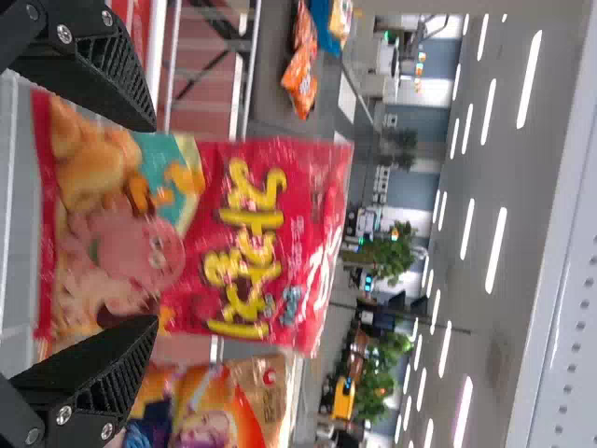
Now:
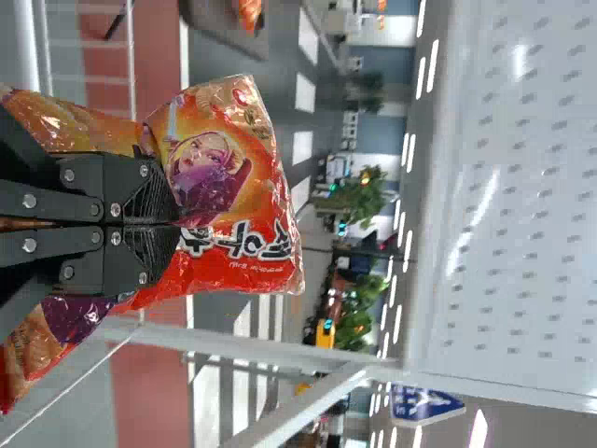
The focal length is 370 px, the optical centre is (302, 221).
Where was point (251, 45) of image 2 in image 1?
[302, 127]
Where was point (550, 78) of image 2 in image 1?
out of view
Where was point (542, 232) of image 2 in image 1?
out of view
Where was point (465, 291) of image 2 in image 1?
out of view
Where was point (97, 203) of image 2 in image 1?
moved
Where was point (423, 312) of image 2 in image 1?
out of view
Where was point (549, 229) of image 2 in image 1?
out of view
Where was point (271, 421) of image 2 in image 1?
out of view
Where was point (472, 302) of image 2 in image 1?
out of view
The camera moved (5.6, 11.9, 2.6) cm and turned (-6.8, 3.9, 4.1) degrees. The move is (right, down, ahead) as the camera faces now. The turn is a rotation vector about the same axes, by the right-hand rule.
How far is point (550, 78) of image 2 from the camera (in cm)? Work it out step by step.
In image 1: out of view, so can't triangulate
Depth ≈ 24.8 cm
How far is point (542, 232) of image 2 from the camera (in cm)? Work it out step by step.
In image 1: out of view, so can't triangulate
Depth ≈ 26.9 cm
